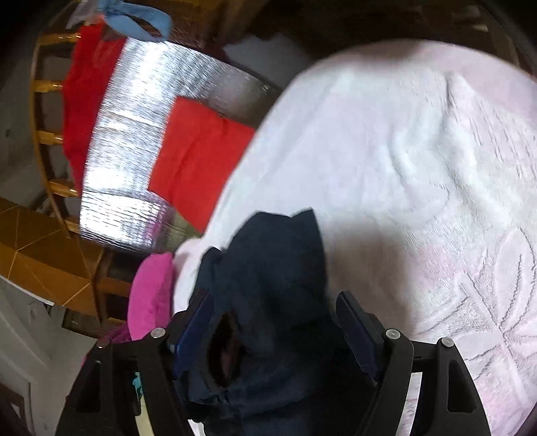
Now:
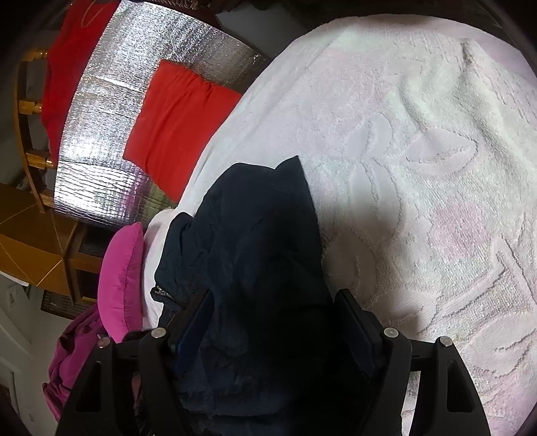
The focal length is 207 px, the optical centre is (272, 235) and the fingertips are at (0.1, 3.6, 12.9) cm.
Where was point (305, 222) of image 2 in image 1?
[315, 262]
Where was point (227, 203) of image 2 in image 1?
[253, 245]
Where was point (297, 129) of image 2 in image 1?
[306, 178]
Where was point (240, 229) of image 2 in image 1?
[262, 263]
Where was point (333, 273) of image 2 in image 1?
[333, 301]
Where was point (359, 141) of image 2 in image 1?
[355, 193]
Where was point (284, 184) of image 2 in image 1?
[300, 232]
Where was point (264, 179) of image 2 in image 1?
[283, 227]
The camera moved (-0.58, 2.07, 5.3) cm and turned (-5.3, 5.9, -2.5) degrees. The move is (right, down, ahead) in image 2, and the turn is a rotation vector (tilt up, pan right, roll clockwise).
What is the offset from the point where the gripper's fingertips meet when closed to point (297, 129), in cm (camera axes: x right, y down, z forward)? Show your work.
Match in image 1: (306, 178)
Lens distortion: too large to triangulate
Depth by eye: about 21.8 cm
Right of the camera: about 2.9 cm
Down from the camera: about -12.3 cm
From the fingertips = (right, down, depth) - fingertips = (2.9, -12.3, 21.8) - (0.1, 3.6, 12.9) = (2.8, -15.9, 8.9) cm
Would closing now pinch that exact spot? no
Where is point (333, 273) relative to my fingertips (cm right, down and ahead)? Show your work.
Match in image 1: (333, 301)
Lens distortion: too large to triangulate
Depth by eye: about 14.1 cm
Right of the camera: about 4.3 cm
Down from the camera: about 2.8 cm
From the fingertips = (right, down, depth) - fingertips = (4.3, 2.8, 14.1) - (0.1, 3.6, 12.9) = (4.2, -0.8, 1.2) cm
Would closing now pinch that exact spot? maybe
